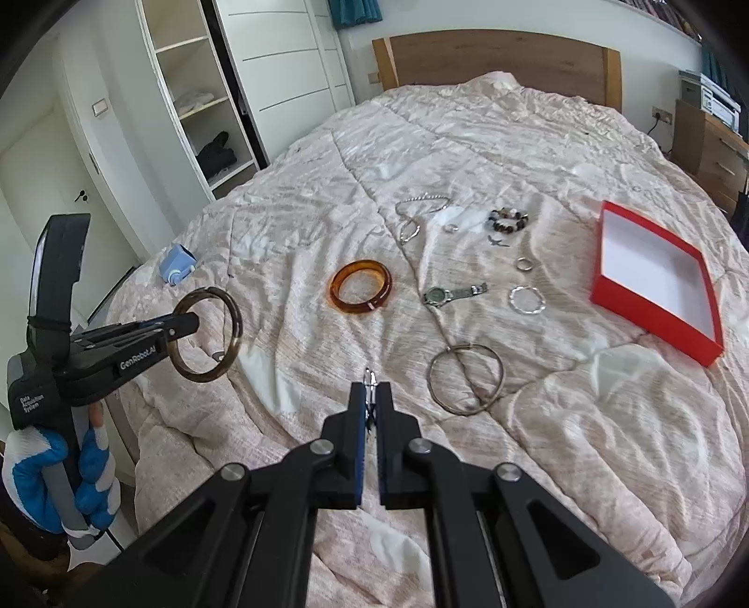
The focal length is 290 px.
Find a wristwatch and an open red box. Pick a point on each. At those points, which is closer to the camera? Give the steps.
Wristwatch: pixel (452, 293), depth ≈ 30.2 cm
Open red box: pixel (604, 276), depth ≈ 21.4 cm
Compare the depths: 21.4 < 30.2
Closer: open red box
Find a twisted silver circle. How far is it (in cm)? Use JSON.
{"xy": [528, 300], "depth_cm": 26.8}
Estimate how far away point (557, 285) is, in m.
0.27
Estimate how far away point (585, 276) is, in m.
0.26
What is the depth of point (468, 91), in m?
0.99
